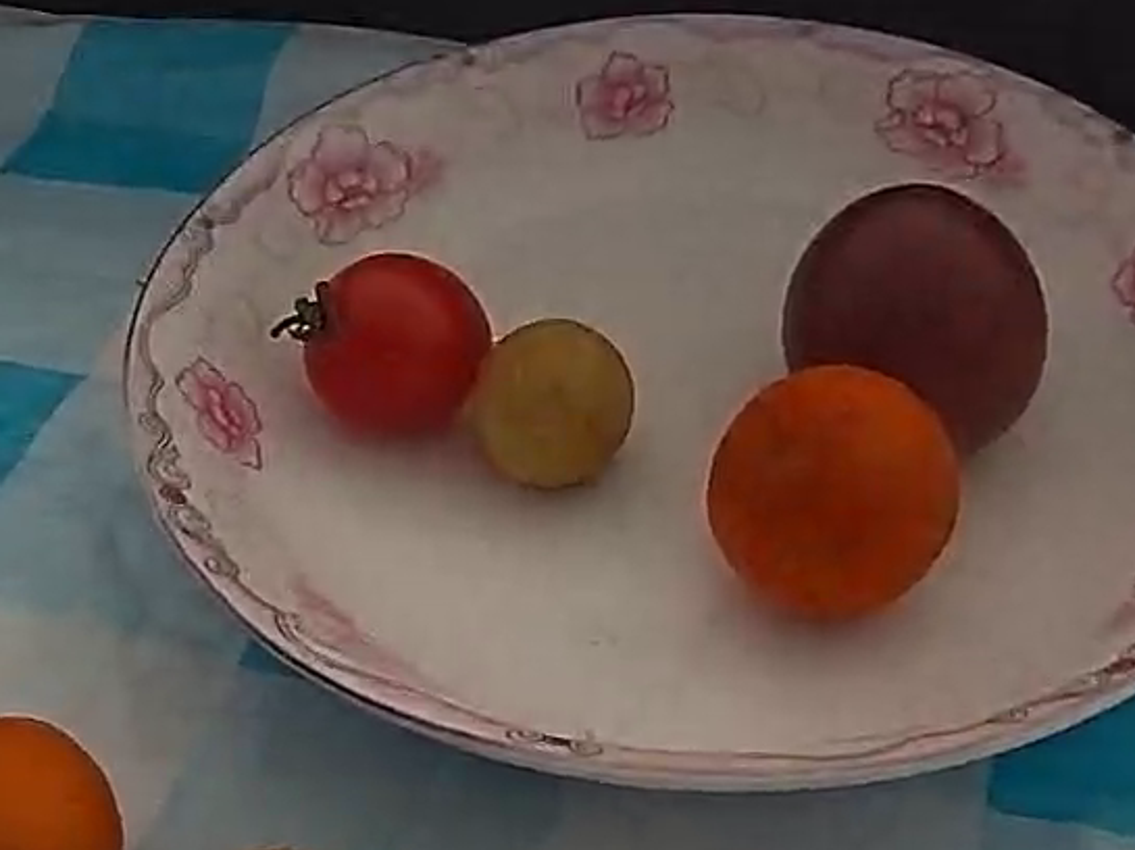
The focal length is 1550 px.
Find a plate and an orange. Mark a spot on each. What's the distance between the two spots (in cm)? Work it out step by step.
Plate: pixel (636, 178), depth ~ 27.7 cm
Orange: pixel (834, 488), depth ~ 19.2 cm
Difference in the image plane ~ 6.6 cm
Depth difference = 27.7 - 19.2 = 8.5 cm
Distance = sqrt(difference in the image plane**2 + depth difference**2) = sqrt(6.6**2 + 8.5**2) = 10.8 cm
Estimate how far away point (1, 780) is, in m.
0.184
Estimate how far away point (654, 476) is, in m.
0.232
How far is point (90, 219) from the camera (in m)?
0.305
